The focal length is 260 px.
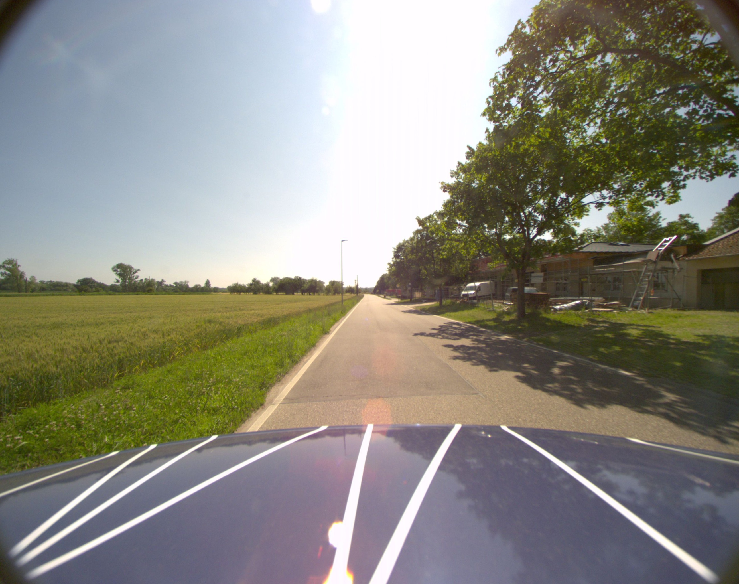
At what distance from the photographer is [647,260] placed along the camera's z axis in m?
18.0

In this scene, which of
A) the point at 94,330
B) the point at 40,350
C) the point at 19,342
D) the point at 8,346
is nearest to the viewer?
the point at 40,350

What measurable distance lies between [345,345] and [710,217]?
2589 inches

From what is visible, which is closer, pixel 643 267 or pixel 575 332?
pixel 575 332

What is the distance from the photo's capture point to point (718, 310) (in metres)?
14.1

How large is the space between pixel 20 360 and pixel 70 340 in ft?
11.6

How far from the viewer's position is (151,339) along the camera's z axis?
660cm

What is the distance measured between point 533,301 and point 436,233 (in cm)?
648

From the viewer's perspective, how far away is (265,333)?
1067 cm

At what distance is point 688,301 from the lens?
55.9ft

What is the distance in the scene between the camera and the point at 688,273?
55.7 feet

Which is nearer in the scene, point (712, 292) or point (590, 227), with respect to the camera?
point (590, 227)

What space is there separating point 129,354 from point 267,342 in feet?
11.9

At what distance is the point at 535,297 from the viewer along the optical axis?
1413 centimetres

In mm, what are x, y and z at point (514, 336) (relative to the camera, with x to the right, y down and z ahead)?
(5372, 1566, 9721)

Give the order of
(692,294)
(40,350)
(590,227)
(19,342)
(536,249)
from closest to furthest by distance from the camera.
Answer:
(40,350) → (19,342) → (536,249) → (590,227) → (692,294)

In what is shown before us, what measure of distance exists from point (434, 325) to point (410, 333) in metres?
2.53

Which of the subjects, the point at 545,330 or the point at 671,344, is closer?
the point at 671,344

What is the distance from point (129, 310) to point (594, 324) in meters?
29.5

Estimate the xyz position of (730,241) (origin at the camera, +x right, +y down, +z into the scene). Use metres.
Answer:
(22.01, -3.29, 15.87)

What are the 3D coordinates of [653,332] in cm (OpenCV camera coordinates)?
(979, 131, 899)

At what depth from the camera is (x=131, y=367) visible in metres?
4.99

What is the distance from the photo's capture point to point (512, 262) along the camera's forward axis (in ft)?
40.1
